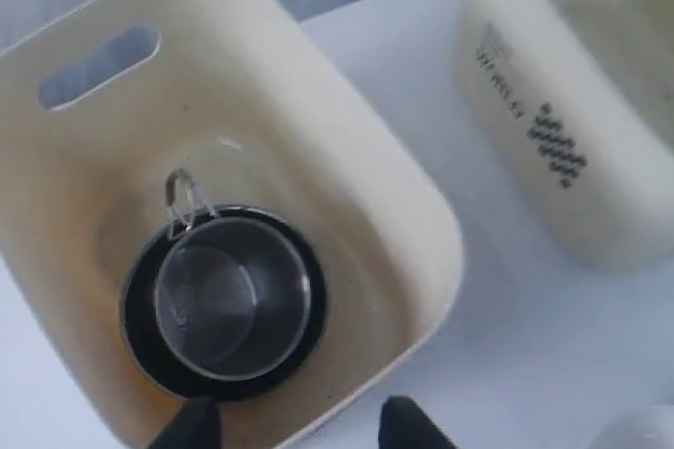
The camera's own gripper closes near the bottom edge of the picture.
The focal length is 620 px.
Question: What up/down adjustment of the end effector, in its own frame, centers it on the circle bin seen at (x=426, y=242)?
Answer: down 2.4 cm

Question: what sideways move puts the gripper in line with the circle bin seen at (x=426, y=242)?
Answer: right 6.7 cm

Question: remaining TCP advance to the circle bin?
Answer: 20.3 cm

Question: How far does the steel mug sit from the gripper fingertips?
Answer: 30.8 cm

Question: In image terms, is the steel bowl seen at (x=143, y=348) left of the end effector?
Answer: yes

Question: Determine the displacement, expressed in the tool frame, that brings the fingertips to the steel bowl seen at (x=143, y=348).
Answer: left 9.1 cm, down 10.2 cm and forward 23.7 cm

